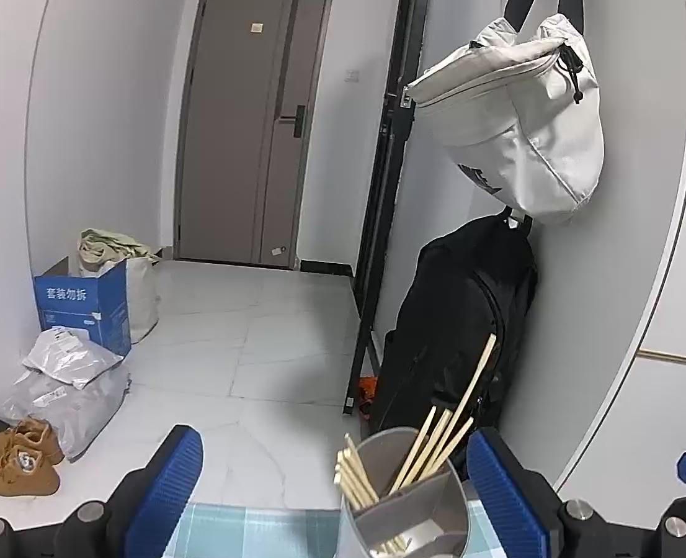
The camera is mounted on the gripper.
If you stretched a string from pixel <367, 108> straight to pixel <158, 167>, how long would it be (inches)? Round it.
approximately 53 in
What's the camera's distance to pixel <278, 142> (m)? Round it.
approximately 2.31 m
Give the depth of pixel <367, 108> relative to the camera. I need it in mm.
approximately 2253 mm
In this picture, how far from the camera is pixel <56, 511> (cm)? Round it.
approximately 61 cm
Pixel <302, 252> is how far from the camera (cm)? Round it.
approximately 256 cm
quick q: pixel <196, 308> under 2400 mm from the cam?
yes
